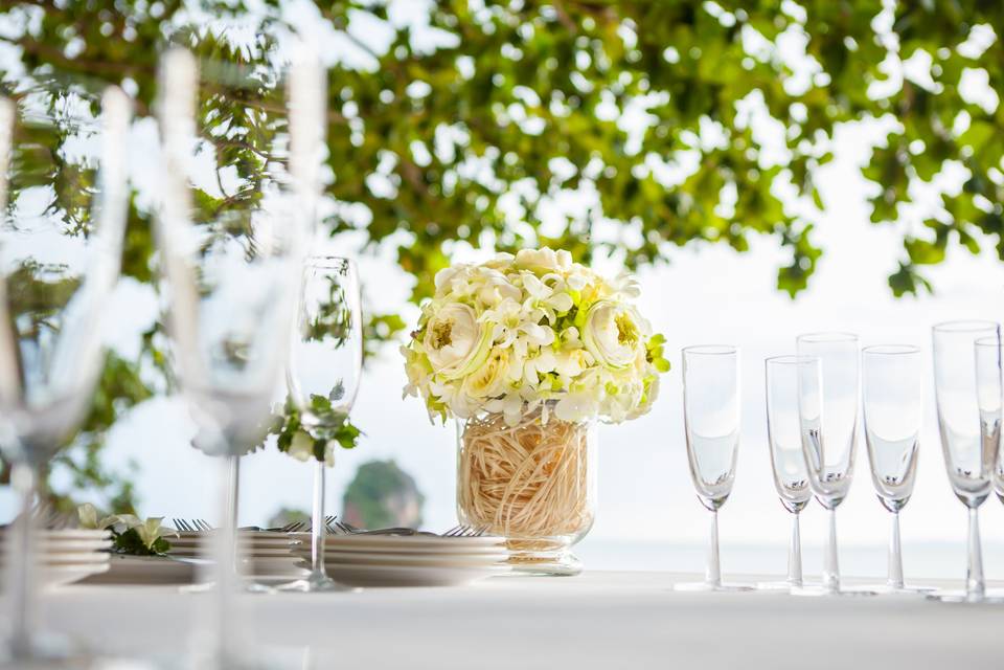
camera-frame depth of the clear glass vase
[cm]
136.3
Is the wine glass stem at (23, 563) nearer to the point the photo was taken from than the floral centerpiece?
yes
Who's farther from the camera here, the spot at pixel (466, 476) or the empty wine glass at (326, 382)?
spot at pixel (466, 476)
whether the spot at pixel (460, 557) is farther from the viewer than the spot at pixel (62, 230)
yes
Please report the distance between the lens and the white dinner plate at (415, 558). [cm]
119.8
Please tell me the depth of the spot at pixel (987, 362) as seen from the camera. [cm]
111.9
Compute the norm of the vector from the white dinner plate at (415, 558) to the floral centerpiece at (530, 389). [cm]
18.9
